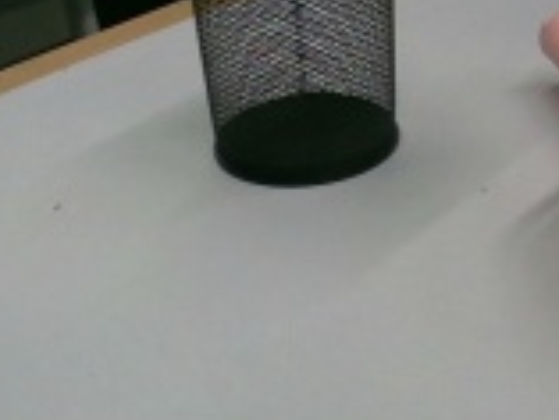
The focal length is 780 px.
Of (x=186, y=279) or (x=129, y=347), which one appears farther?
(x=186, y=279)

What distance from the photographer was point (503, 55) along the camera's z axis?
0.428m

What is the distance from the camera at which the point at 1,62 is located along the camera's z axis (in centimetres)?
184.0

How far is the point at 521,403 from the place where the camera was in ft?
0.688

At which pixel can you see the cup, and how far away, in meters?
(297, 33), 0.296 meters

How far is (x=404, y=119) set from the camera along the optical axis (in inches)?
14.76

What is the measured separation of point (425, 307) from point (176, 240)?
0.103 metres

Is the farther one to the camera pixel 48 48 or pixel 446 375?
pixel 48 48

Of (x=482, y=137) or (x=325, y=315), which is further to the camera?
(x=482, y=137)

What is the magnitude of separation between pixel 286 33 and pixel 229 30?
0.023 m

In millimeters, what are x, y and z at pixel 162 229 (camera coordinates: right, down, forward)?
(-47, 8, 310)

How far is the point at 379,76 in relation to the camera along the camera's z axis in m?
0.322

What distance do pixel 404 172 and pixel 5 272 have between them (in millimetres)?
166

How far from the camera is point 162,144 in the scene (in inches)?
14.88

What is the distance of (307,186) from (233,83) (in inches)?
2.04

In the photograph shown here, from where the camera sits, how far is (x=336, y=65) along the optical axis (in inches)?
12.04

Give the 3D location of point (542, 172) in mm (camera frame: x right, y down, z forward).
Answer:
(106, -14, 317)

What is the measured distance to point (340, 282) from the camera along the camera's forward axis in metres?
0.266
